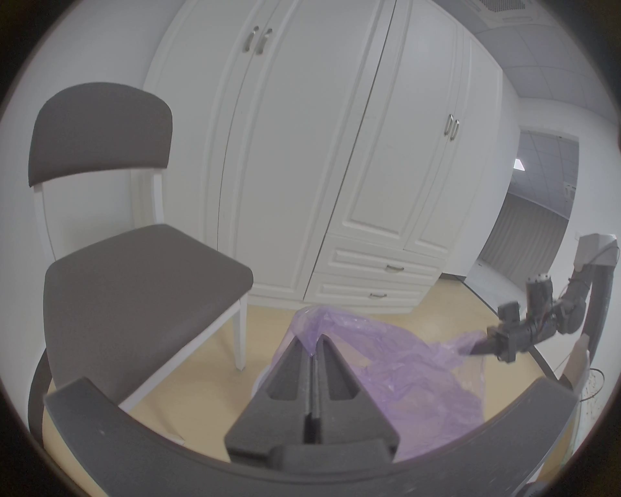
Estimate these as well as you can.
<question>Tell me how far into the scene the spot at <316, 137> sits, measured from the camera.</question>
<answer>47.1 centimeters.</answer>
<question>the spot at <255, 364> further than 30 centimeters from cam
(yes/no)</question>
<answer>Yes.</answer>
<question>In this picture, how far from the camera is the spot at <281, 202>?</question>
<answer>55.9 centimeters.</answer>
<question>The spot at <256, 135> vs the spot at <338, 205>: is the first one nearer the camera? (yes/no)</question>
<answer>Yes.</answer>
<question>Work out how far the spot at <171, 312> is from the camera's viewpoint.</question>
<answer>18.6 centimeters.</answer>
<question>How far off is the spot at <368, 184> from whoever took this picture?</question>
<answer>56.7 centimeters.</answer>
